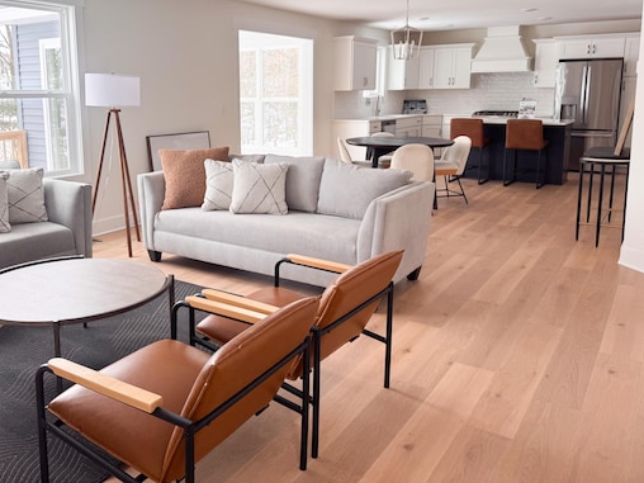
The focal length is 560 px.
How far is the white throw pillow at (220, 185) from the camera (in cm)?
419.1
